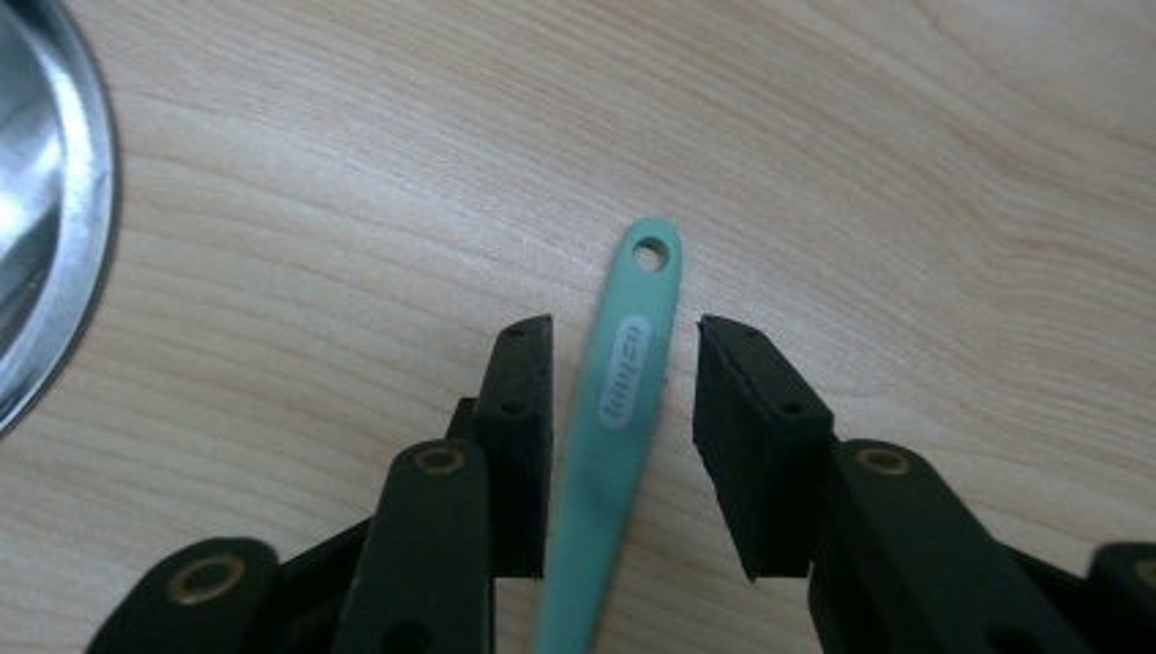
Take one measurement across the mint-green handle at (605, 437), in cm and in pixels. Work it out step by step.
Actual size ≈ 1.7 cm
Opposite edges: (571, 429), (646, 447)
Size in pixels = √((646 − 571)² + (447 − 429)²) = 77 px
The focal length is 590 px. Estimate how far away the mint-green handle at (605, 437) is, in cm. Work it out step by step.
Depth = focal length × actual size ÷ size in pixels = 590 × 1.7 ÷ 77 = 13.0 cm
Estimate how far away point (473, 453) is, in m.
0.07
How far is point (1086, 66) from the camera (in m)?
0.14
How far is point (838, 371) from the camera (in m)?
0.14
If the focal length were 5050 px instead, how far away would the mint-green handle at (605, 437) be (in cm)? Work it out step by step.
Depth = focal length × actual size ÷ size in pixels = 5050 × 1.7 ÷ 77 = 111.5 cm
